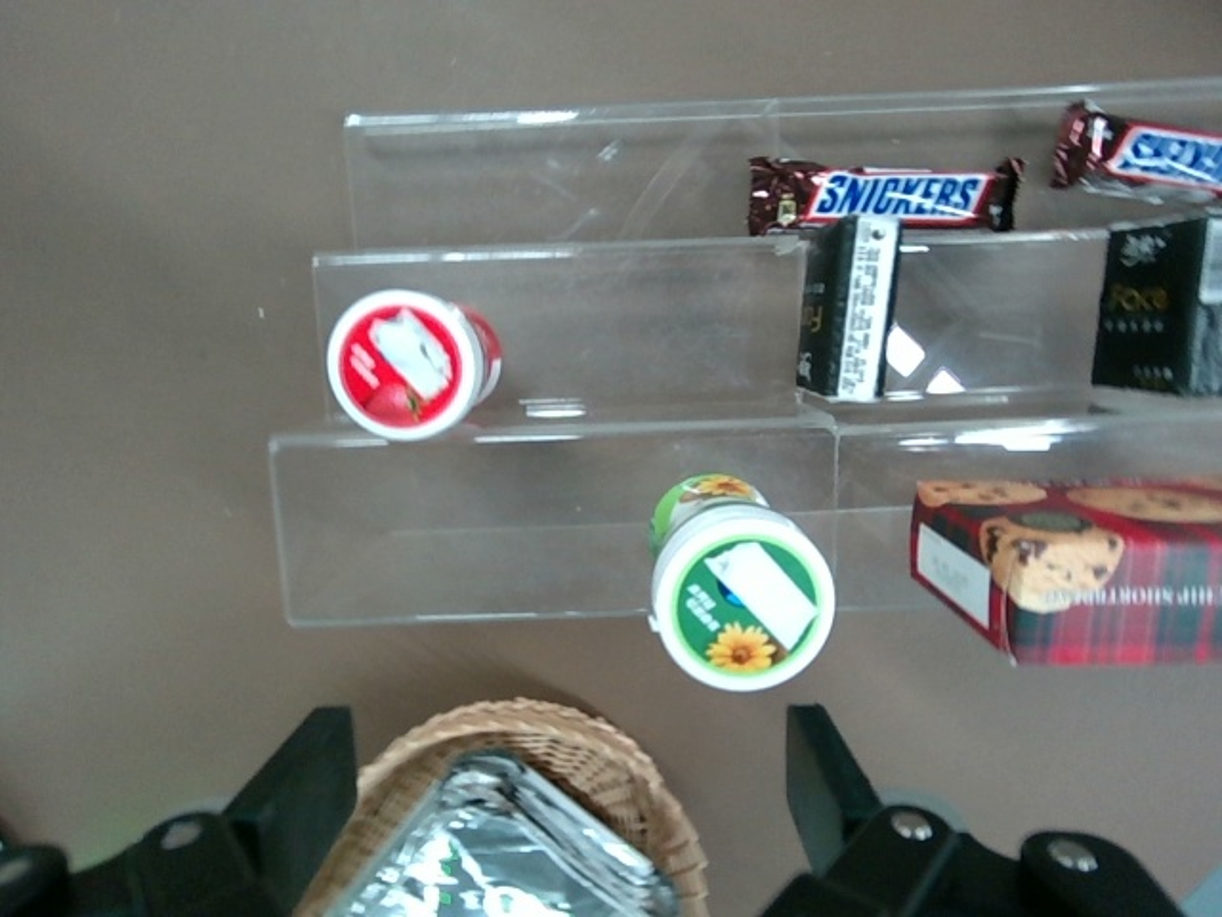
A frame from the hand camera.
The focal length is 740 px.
Prompt: width of the lid near [405, 363], in meters? Return JSON.
Response: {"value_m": 0.056}

